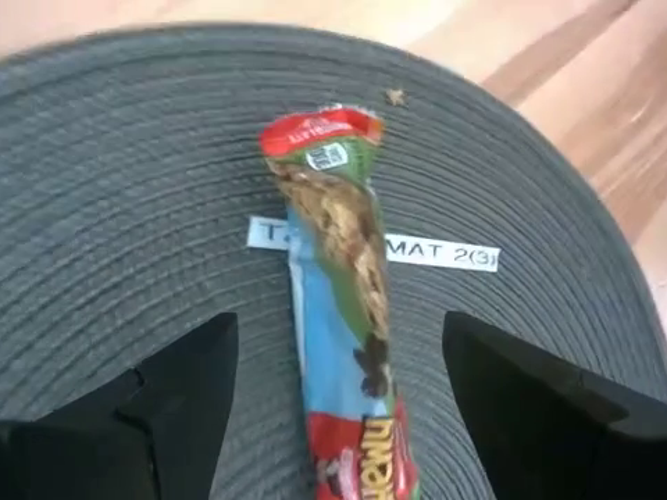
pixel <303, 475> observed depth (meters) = 0.147
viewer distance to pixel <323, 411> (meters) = 0.127
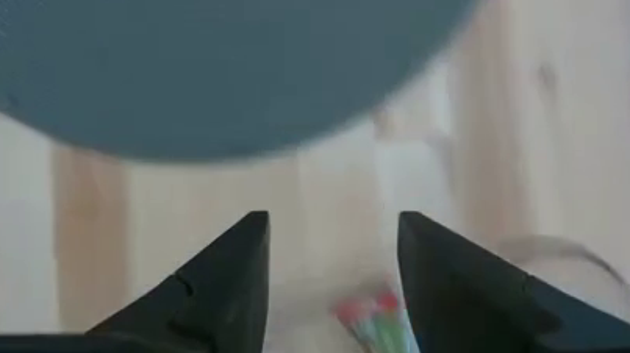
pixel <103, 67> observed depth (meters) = 0.278
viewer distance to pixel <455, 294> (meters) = 0.079
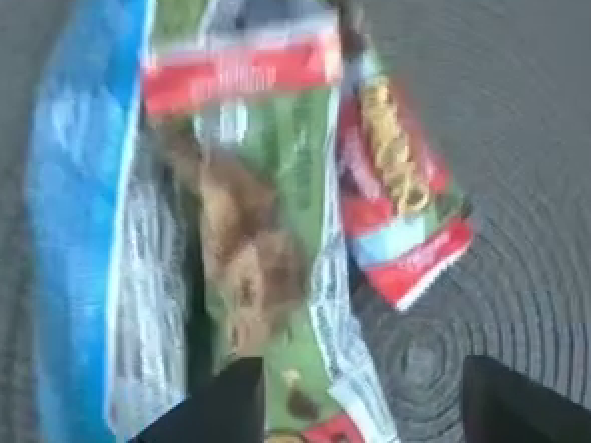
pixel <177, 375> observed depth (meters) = 0.134
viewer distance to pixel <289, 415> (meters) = 0.143
